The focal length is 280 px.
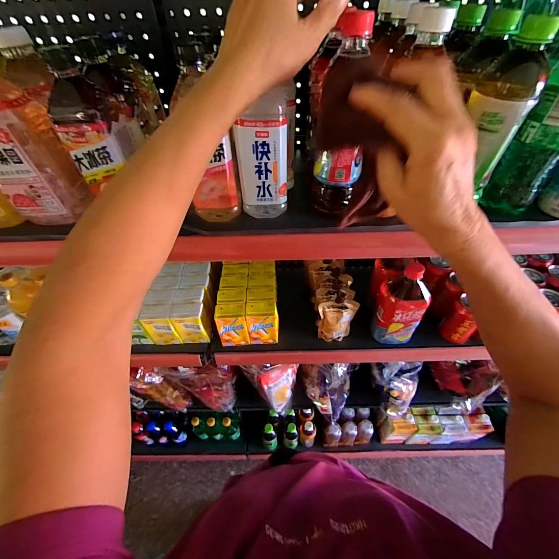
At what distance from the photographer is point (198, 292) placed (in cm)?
63.3

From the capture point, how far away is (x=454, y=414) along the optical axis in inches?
44.37

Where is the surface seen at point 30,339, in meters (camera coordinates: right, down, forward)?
(-0.171, 0.041, 0.189)

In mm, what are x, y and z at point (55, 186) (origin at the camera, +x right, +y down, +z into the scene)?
(-306, -127, 376)

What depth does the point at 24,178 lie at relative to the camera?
0.36 meters

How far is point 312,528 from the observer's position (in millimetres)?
270

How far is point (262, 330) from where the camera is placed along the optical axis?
2.074 feet

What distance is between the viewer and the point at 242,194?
15.15 inches

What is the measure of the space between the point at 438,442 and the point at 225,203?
1.39m

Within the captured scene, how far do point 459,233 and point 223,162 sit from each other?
0.890ft

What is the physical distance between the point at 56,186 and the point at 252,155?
27.5 centimetres

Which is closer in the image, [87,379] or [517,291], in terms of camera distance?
[87,379]

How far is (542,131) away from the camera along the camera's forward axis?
0.32 metres

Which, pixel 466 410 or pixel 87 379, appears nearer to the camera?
pixel 87 379

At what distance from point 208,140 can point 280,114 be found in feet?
0.47

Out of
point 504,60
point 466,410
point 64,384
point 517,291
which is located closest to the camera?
point 64,384

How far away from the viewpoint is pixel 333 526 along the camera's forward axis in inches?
10.43

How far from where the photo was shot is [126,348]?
0.795ft

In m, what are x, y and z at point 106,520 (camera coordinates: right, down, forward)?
(-0.113, 0.158, 0.181)

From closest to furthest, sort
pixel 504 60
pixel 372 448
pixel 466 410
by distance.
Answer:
pixel 504 60
pixel 466 410
pixel 372 448

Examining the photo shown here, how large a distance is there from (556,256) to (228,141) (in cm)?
82.1

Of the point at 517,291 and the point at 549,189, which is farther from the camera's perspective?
the point at 549,189

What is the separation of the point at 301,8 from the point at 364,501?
475mm
